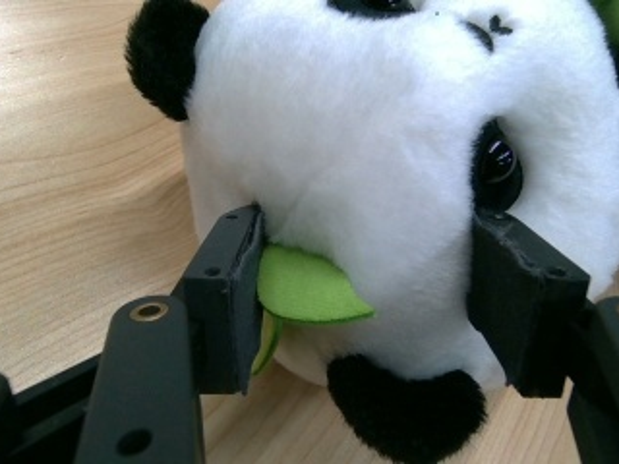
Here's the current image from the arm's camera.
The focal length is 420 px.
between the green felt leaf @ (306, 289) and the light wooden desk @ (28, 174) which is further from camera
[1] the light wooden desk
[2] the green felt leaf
[1] the light wooden desk
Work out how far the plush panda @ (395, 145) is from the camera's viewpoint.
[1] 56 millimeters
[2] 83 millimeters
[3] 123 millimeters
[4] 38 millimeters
[2] 83 millimeters
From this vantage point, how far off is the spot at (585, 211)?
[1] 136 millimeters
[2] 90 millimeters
[2] 90 millimeters
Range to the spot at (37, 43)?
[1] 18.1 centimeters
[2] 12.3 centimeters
[1] 18.1 centimeters
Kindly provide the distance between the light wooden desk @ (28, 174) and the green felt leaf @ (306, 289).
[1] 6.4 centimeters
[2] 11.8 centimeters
[2] 11.8 centimeters
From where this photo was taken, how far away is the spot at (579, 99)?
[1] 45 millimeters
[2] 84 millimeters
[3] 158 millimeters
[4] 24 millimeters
[2] 84 millimeters
